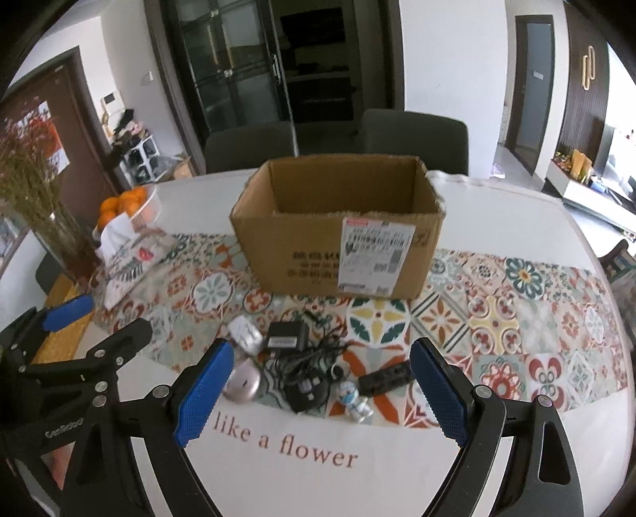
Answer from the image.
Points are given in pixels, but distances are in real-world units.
* **point (313, 386) to point (466, 115) straight line:** 150.9 cm.
* **depth of point (504, 235):** 39.7 cm.
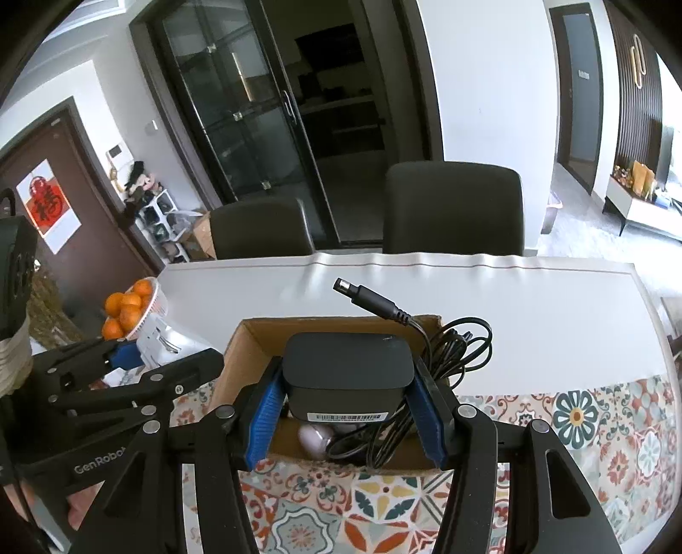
* **point (354, 191) to point (199, 153) straight line:** 146.7 cm.
* **depth of point (354, 191):** 239.4 cm.
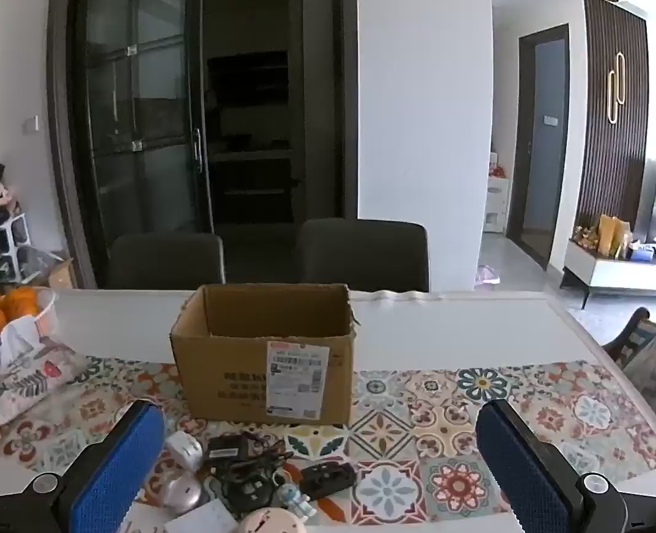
* **point (615, 255) to point (468, 104) straight line:** 168.9 cm.
* **depth of point (361, 428):** 49.6 cm.
